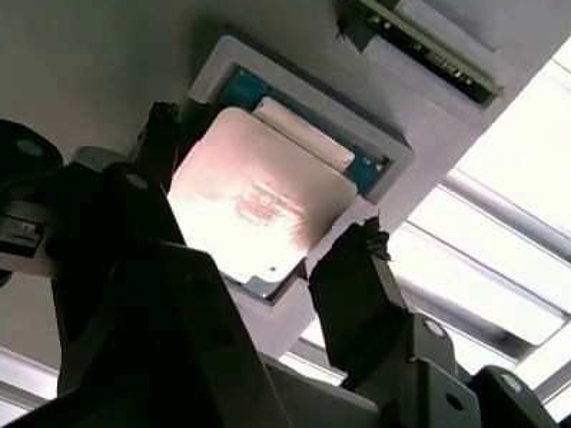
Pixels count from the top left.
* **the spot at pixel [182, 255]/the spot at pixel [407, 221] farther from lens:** The spot at pixel [407, 221]
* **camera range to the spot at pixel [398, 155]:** 15 cm
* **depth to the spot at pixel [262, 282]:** 17 cm
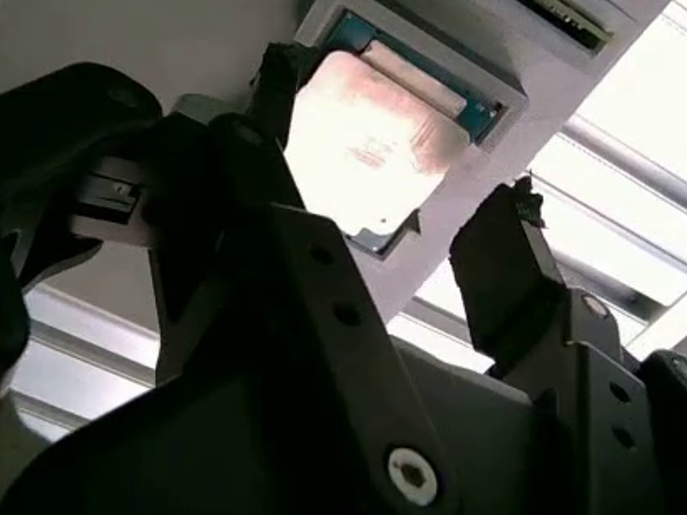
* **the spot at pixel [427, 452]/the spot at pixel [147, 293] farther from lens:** The spot at pixel [147, 293]
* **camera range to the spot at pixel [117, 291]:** 22 cm
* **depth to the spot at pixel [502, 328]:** 13 cm
